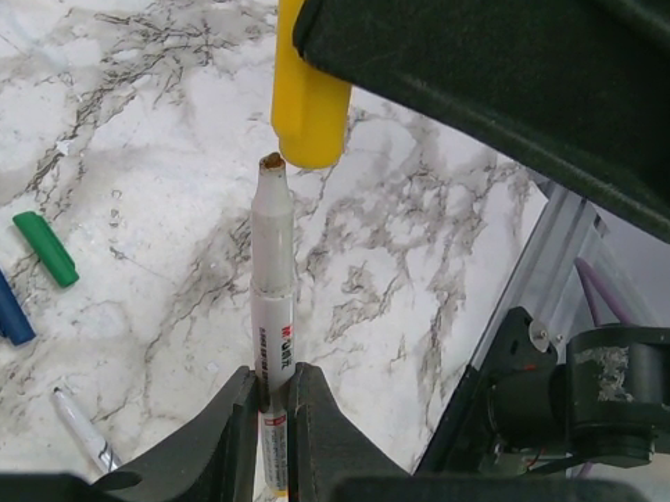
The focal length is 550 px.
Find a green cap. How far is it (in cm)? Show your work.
Pixel: (45, 247)
Edges: (23, 212), (72, 283)
Apparent size = sqrt((72 - 23)^2 + (283 - 212)^2) = 86 px
True size: about 4.2 cm
Depth = focal length * true size / apparent size = 550 * 4.2 / 86 = 26.9 cm
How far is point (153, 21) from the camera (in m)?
0.351
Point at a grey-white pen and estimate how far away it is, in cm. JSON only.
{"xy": [269, 269], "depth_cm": 11.1}
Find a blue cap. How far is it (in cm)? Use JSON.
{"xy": [2, 301], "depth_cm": 25.6}
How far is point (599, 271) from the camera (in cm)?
60.7
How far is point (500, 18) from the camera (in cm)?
7.3
